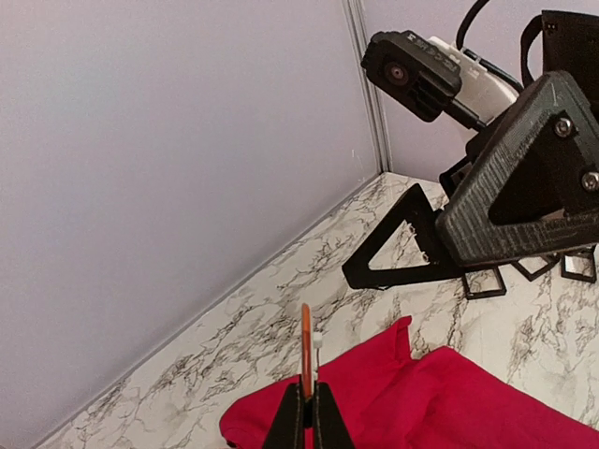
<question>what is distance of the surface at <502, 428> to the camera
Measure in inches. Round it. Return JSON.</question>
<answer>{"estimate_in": 11}</answer>
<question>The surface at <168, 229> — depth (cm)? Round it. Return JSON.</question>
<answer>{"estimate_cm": 52}</answer>
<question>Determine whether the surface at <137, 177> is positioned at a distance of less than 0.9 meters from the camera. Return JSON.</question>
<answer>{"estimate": true}</answer>
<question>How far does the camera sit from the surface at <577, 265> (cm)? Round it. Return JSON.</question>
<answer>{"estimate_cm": 41}</answer>
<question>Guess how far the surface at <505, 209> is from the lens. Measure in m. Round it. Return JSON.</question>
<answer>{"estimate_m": 0.08}</answer>
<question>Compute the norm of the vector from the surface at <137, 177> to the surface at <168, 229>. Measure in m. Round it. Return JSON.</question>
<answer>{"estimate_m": 0.11}</answer>
